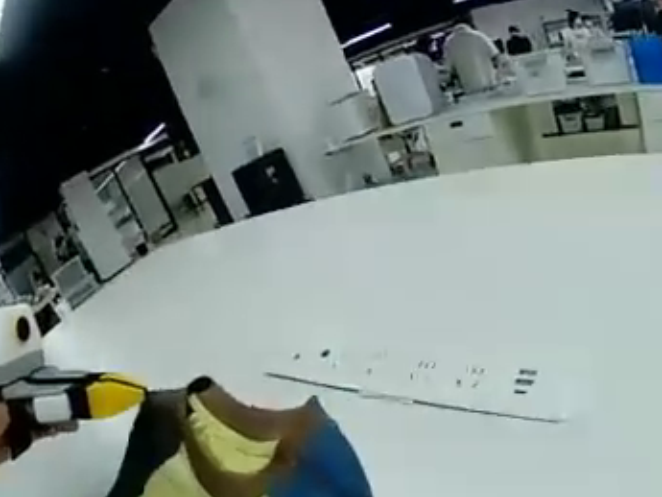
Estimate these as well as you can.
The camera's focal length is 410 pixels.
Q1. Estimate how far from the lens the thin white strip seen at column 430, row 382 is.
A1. Approximately 0.29 meters

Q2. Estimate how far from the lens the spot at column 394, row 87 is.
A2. Approximately 2.18 meters

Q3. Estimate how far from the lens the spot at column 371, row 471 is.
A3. Approximately 0.23 meters

